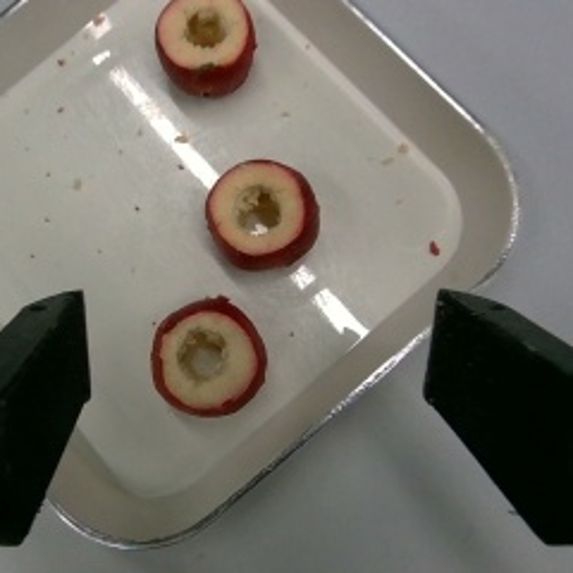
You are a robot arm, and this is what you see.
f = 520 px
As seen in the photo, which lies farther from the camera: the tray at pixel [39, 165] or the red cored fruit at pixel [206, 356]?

The tray.

